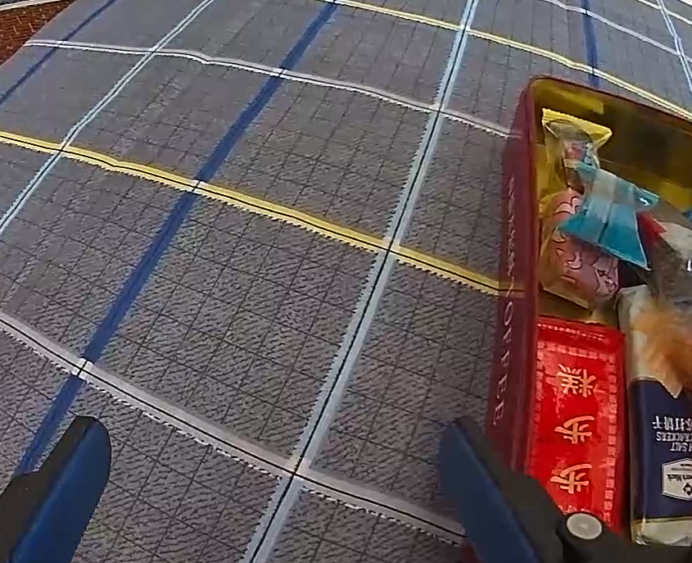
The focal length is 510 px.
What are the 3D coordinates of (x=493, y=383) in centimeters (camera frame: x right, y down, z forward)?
(6.1, 4.1, 19.8)

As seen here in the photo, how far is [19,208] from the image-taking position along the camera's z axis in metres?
0.246

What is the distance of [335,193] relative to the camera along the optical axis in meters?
0.254

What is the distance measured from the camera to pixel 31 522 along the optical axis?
0.210 ft

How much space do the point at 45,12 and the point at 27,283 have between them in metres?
1.267

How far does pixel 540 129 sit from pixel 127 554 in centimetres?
27.7

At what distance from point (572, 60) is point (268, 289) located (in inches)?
11.59

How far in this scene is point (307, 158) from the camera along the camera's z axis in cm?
26.3

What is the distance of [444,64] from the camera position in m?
0.317

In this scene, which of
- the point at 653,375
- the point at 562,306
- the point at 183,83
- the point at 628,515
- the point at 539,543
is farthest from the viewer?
the point at 183,83

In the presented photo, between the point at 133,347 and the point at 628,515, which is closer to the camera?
the point at 628,515

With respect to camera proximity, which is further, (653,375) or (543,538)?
(653,375)

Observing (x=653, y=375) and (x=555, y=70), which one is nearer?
(x=653, y=375)

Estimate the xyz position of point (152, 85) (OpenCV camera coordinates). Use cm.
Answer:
(-12.6, -13.2, 30.1)

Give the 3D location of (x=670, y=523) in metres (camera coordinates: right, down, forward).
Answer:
(0.133, 0.093, 0.154)

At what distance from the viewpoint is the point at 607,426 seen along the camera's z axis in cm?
17.9

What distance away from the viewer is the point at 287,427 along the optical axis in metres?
0.192

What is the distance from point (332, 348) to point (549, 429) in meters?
0.095

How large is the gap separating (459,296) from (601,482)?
10.3 centimetres

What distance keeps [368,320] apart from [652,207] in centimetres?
14.6

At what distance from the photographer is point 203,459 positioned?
182 millimetres

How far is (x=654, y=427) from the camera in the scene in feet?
0.574

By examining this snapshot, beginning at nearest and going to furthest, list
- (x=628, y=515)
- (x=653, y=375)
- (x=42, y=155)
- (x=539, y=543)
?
(x=539, y=543), (x=628, y=515), (x=653, y=375), (x=42, y=155)
